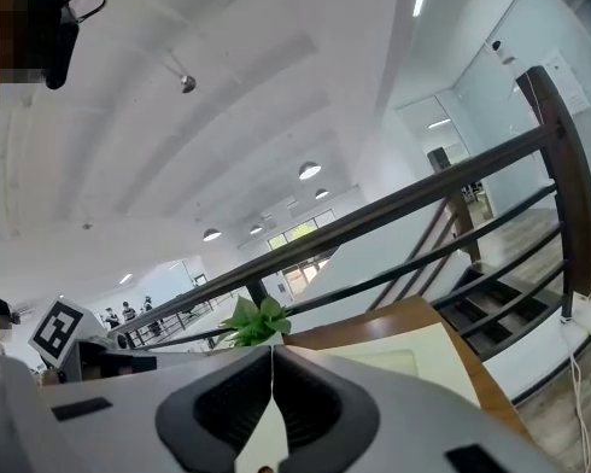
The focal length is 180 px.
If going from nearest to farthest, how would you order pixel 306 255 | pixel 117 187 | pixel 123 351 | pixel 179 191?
pixel 123 351 < pixel 306 255 < pixel 117 187 < pixel 179 191

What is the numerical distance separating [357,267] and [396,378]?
2.113 meters

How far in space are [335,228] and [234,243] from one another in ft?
18.652

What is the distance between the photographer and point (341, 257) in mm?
2135

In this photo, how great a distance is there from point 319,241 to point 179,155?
3.812m

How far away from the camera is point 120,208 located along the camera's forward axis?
3176 mm

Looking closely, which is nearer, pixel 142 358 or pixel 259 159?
pixel 142 358

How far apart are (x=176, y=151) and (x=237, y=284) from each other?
3628 millimetres

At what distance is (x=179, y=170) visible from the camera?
11.208 ft

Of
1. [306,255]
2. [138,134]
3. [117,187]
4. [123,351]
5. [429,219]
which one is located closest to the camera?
[123,351]

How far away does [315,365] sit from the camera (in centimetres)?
7.3

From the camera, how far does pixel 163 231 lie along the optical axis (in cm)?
443.8

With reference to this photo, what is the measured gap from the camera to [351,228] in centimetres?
56.2

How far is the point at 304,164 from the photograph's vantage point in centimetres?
386.6

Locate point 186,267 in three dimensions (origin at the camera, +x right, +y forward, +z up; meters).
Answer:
(-3.351, 4.955, -0.899)

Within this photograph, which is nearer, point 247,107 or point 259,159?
point 247,107

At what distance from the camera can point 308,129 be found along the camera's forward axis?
13.491ft

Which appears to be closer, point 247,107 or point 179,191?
point 247,107

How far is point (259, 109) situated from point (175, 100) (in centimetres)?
151.5

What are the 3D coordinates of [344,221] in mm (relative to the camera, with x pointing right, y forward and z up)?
(151, 566, 48)

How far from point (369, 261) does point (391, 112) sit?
2552 mm

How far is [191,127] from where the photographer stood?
2.750 m

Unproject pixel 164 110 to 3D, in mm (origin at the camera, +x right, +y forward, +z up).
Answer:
(-1964, 2188, 2070)
